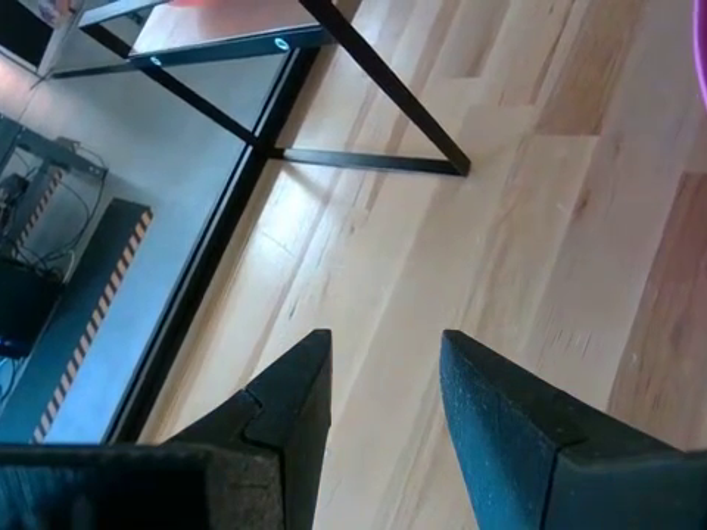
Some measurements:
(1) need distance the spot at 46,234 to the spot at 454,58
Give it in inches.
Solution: About 125.1 inches.
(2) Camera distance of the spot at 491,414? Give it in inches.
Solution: About 3.0 inches.
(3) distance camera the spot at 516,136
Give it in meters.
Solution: About 0.302 meters.
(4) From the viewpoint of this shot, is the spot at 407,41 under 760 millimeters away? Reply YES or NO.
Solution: YES.
